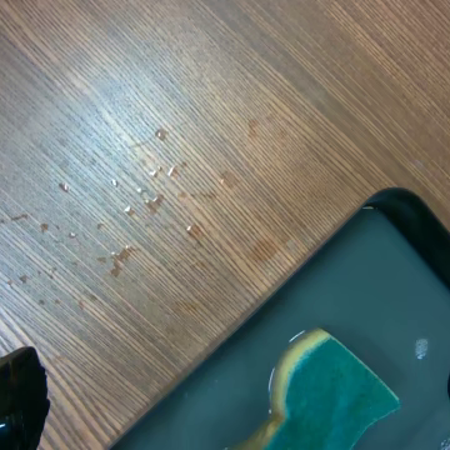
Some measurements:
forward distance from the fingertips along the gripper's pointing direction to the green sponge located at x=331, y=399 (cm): 10.5
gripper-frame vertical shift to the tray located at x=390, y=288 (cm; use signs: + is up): -9.4
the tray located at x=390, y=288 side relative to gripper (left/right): right
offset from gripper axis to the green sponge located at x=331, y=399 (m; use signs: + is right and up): 0.052, -0.132
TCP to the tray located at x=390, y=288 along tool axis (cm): 16.9
